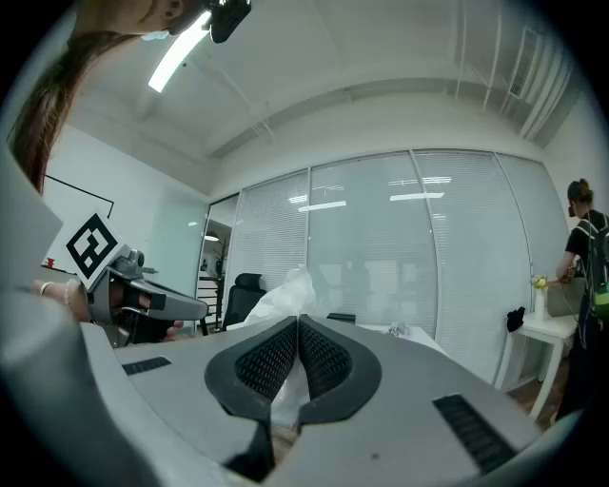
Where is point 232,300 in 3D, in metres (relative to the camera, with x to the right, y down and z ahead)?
(-0.754, 0.587, 1.357)

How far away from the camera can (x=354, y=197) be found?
1252 millimetres

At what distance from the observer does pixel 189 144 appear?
6.344 feet

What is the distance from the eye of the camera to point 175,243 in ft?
5.820

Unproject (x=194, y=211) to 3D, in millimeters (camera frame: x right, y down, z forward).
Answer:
(-1865, -551, 2057)

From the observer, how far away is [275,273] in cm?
141.6

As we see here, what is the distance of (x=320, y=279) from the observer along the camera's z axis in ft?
4.017

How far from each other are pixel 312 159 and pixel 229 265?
1660 millimetres

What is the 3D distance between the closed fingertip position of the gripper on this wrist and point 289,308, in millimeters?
5

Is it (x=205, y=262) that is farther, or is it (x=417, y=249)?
(x=205, y=262)

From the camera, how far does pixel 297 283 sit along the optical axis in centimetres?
12.2

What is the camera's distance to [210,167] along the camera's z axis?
237.6 centimetres

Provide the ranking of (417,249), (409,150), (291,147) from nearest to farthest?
1. (417,249)
2. (409,150)
3. (291,147)

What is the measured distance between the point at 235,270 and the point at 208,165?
2277 millimetres

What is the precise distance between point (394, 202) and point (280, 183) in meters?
1.288

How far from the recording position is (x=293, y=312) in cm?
10.6

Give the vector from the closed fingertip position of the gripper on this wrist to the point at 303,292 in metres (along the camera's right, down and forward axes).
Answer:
(0.006, -0.012, 0.011)

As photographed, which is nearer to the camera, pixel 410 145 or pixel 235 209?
pixel 410 145

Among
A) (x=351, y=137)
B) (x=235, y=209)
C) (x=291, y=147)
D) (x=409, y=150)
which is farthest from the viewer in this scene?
(x=235, y=209)

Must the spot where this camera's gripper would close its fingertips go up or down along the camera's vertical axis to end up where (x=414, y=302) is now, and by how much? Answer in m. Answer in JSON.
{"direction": "down", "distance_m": 0.384}

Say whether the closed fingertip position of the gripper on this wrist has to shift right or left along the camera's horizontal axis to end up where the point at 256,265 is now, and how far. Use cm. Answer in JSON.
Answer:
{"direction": "left", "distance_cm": 52.9}

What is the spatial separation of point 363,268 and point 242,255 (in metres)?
1.354

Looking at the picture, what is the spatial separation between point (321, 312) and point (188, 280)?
2132 mm

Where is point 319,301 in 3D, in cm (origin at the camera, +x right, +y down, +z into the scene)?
(12.5, 49.8, 118.1)

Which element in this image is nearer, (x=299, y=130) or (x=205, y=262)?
(x=299, y=130)

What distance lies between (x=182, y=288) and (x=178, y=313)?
2494 mm

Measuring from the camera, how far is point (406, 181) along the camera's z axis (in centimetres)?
107.3
